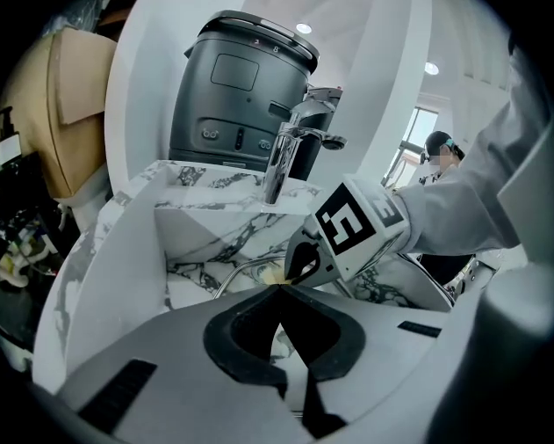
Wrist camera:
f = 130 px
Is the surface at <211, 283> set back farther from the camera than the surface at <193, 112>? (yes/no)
No

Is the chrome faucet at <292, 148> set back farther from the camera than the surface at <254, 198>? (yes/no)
No

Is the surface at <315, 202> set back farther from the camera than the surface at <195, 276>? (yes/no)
No

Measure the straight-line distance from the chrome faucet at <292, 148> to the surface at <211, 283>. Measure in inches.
11

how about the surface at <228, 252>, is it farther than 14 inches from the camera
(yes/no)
No

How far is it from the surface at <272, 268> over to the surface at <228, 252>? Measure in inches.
4

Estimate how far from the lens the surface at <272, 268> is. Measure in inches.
12

